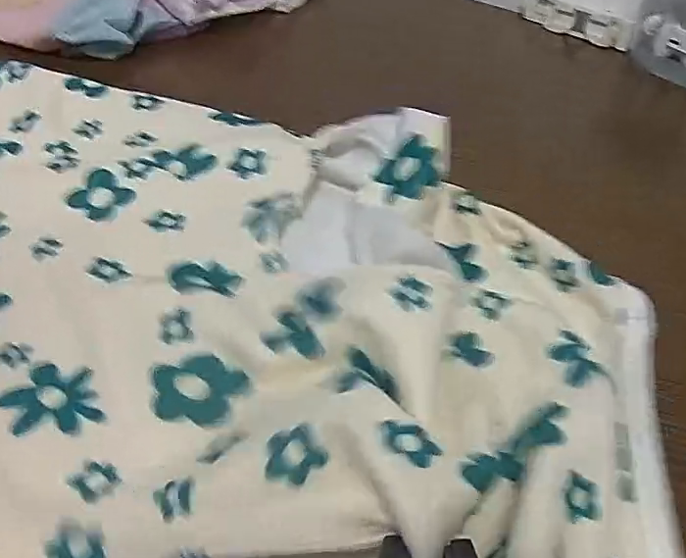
Q1. When you look at this photo, can you tell me which of the two, point (314, 445) or point (417, 266), is positioned farther away from the camera that took it? Answer in JSON.
A1. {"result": "point (417, 266)"}

Q2. From where this photo was taken, how far away is point (112, 308)? (Unit: mm) Answer in JSON.
A2. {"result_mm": 236}

Q3. what depth is point (218, 6) at
(Unit: mm) Answer in JSON.
A3. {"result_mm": 486}

